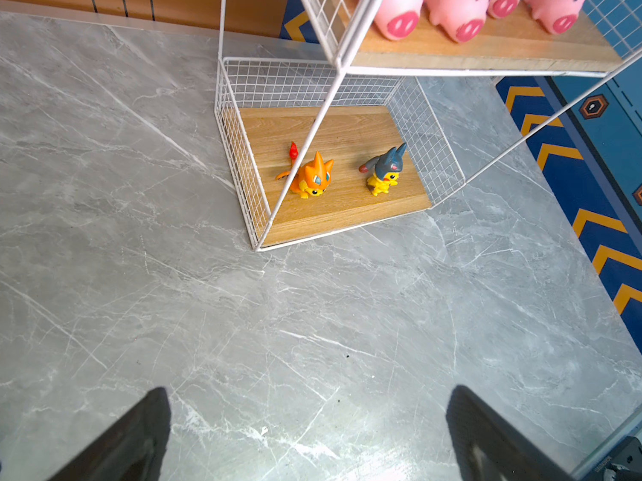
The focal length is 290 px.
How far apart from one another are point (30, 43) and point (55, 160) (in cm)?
15.5

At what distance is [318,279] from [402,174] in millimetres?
222

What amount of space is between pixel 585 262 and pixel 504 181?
225mm

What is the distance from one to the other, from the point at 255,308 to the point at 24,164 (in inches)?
10.82

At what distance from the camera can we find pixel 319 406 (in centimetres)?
31.3

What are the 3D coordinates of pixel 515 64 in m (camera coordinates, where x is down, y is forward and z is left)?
(-0.112, 0.199, -0.132)

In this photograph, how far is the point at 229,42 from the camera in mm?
448

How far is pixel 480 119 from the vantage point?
2.108 ft

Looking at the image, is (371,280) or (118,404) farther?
(371,280)

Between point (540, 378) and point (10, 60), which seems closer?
point (10, 60)

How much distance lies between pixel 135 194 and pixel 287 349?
23.5 centimetres

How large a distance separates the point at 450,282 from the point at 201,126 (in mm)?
414

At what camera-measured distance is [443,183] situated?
51.8cm

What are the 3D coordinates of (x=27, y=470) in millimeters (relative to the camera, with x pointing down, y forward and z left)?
(168, 215, 229)

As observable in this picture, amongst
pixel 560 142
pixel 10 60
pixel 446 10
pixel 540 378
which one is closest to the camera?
pixel 446 10

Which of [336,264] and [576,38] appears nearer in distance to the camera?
[576,38]

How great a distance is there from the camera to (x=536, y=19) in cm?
22.8

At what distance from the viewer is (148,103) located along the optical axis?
35.8 cm

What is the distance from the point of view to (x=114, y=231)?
0.294 metres

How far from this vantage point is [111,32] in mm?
372

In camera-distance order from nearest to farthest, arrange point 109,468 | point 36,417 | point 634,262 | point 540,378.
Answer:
point 109,468 < point 36,417 < point 540,378 < point 634,262

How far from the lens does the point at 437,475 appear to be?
336 millimetres

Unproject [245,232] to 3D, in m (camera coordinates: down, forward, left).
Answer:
(-0.009, 0.348, 0.093)
